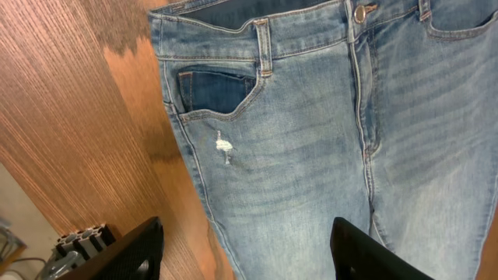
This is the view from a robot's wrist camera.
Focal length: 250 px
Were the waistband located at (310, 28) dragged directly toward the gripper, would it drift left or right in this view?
left
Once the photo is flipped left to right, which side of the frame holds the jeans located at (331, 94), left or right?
left
